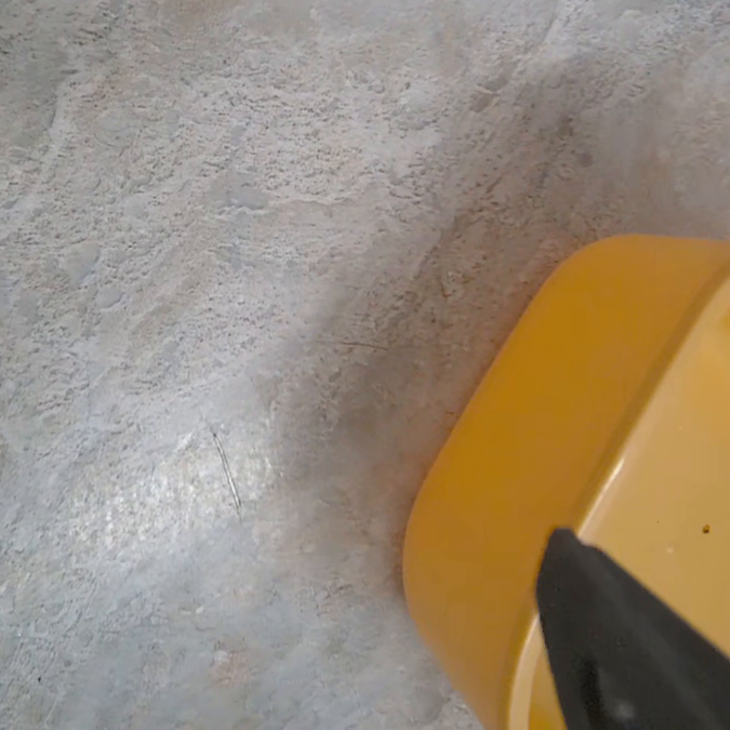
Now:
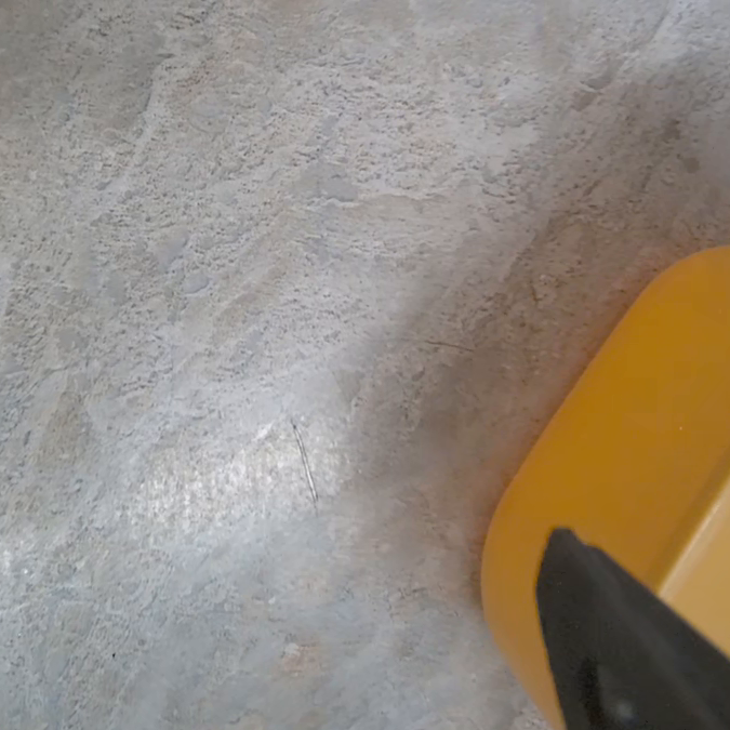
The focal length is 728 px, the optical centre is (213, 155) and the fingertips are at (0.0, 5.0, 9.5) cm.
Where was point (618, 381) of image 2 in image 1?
[523, 370]
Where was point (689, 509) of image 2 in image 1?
[585, 489]
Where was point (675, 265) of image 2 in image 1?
[573, 256]
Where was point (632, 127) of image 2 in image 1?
[528, 125]
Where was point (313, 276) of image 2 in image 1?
[227, 284]
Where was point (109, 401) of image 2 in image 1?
[25, 421]
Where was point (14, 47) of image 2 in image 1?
out of view
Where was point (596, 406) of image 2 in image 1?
[504, 395]
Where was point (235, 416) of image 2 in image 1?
[154, 428]
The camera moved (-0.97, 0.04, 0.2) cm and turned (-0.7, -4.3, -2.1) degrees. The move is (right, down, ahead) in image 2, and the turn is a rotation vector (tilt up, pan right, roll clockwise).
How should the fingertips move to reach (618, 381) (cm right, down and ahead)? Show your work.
Match in image 1: (523, 370)
Lens distortion: small
Corrected for the turn = (523, 370) rotated by (0.7, 4.3, 2.1) degrees = (580, 380)
Shift in x = 580 − 618 = -38 px
Pixels from centre = 580 − 213 = 367 px
Depth = (focal length × move right − pixels from centre × move ahead) / shift = (728 × (-0.97) − 367 × 0.2) / (-38) = (-706.16 − 73.4) / (-38) = -779.56 / (-38) = 20.5 cm
Right of the camera ≈ 11.5 cm
Down from the camera ≈ 5.9 cm
From the fingertips = (right, down, depth) − fingertips = (11.5, 5.9, 20.5) − (0.0, 5.0, 9.5) = (11.5, 0.9, 11.0) cm
Between the fingers? no
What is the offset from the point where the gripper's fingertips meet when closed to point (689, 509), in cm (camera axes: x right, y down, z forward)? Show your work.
Match in image 1: (585, 489)
Lens distortion: small
Corrected for the turn = (585, 489) rotated by (0.7, 4.3, 2.1) degrees = (641, 507)
Shift in x = 641 − 689 = -48 px
Pixels from centre = 641 − 213 = 428 px
Depth = (focal length × move right − pixels from centre × move ahead) / shift = (728 × (-0.97) − 428 × 0.2) / (-48) = (-706.16 − 85.6) / (-48) = -791.76 / (-48) = 16.5 cm
Right of the camera ≈ 10.9 cm
Down from the camera ≈ 7.5 cm
From the fingertips = (right, down, depth) − fingertips = (10.9, 7.5, 16.5) − (0.0, 5.0, 9.5) = (10.9, 2.5, 7.0) cm
Between the fingers? no
